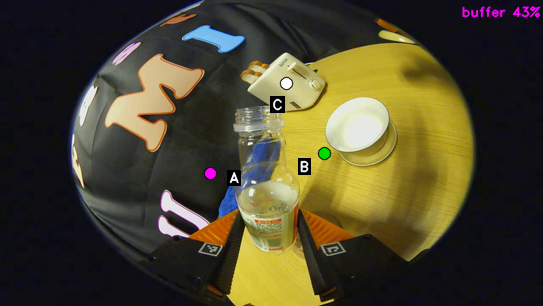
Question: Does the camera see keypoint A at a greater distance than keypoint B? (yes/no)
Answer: yes

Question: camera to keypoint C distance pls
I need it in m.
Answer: about 0.279 meters

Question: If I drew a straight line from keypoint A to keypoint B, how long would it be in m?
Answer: about 0.409 meters

